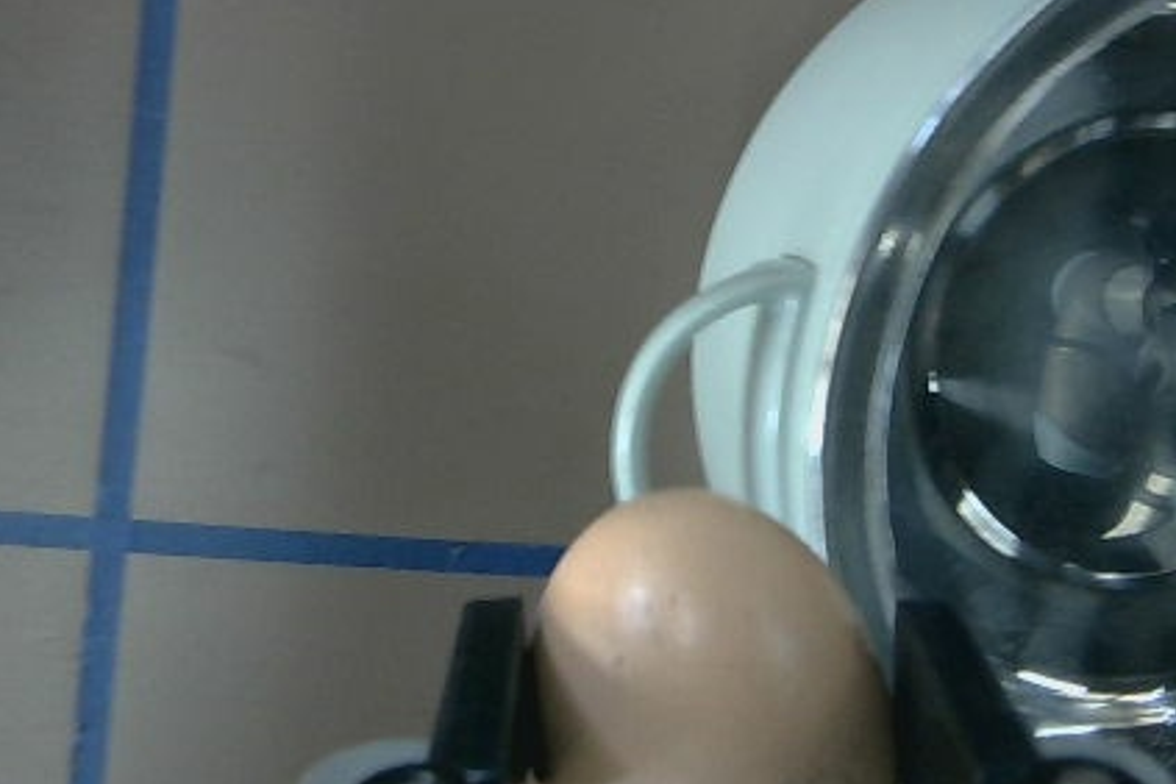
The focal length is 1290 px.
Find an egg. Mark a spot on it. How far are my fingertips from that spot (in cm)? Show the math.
Where the fingertips would meet: at (707, 677), depth ~ 16.0 cm
Egg: at (688, 657), depth ~ 14.5 cm
Ahead = object depth - fingertip depth = 14.5 - 16.0 = -1.5 cm
Right of the fingertips ~ -0.3 cm
Down from the fingertips ~ -0.8 cm
Straight-line distance = sqrt(ahead**2 + right**2 + down**2) = sqrt((-1.5)**2 + (-0.3)**2 + (-0.8)**2) = 1.7 cm
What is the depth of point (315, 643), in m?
0.39
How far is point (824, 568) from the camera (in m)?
0.16
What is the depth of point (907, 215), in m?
0.27
